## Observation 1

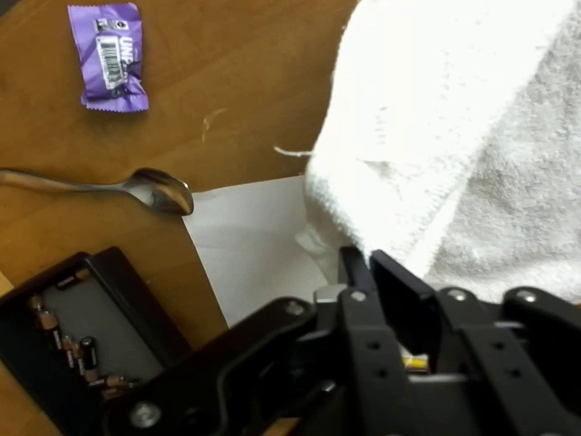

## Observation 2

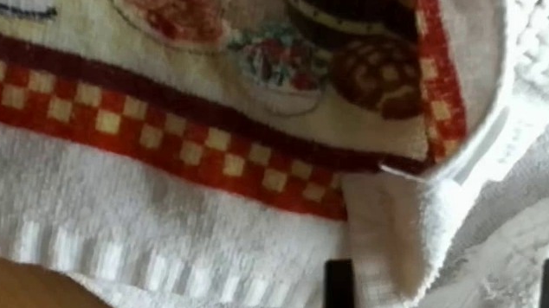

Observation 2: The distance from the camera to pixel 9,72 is twenty centimetres.
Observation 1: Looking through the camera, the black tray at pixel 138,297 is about forty centimetres away.
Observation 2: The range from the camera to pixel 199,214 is twenty-one centimetres.
